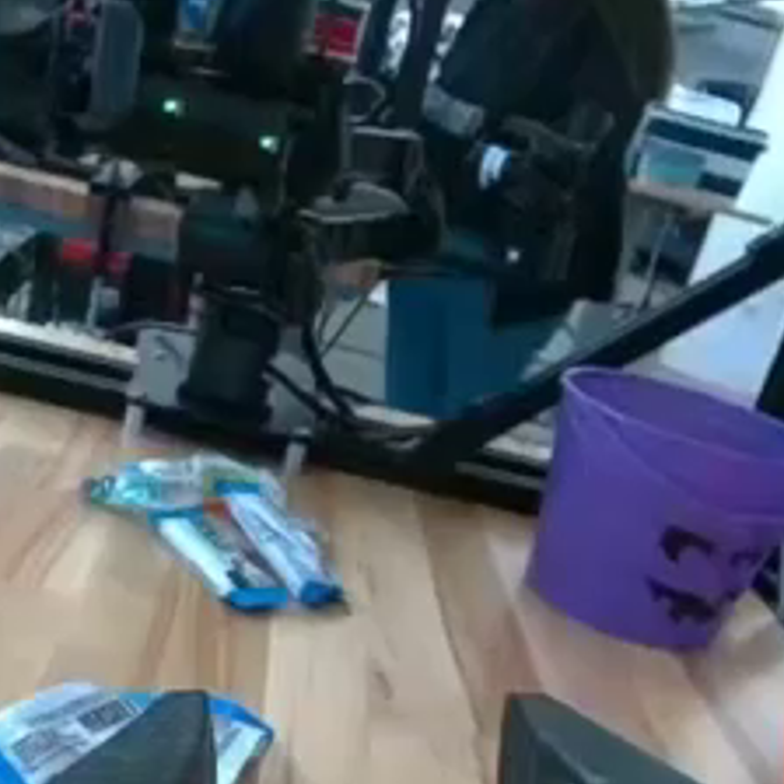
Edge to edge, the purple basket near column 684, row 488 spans 12.6 cm.
